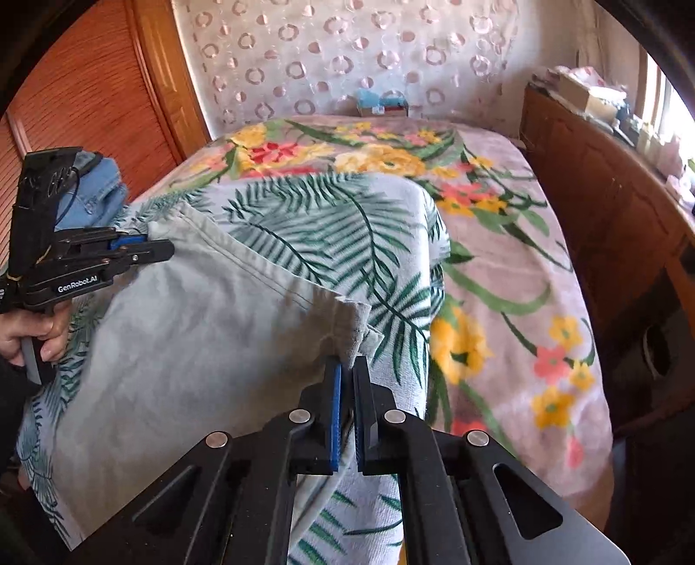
is the surface at column 321, row 134 behind the surface at column 521, row 101 depth-wise
[a] Yes
[b] No
[b] No
How far into the scene is the surface at column 329, row 410, counting from the camera?
[a] 48 mm
[b] 83 mm
[b] 83 mm
Distance, the surface at column 304, row 86 to the surface at column 164, row 151?
[a] 701 mm
[b] 1069 mm
[b] 1069 mm
Depth of the surface at column 317, row 461 from the viewer?
[a] 64 mm
[b] 30 mm
[a] 64 mm
What is the Euclidean distance between the surface at column 317, row 461 and the surface at column 329, row 410?
[a] 20 mm
[b] 10 mm
[c] 5 mm
[a] 20 mm
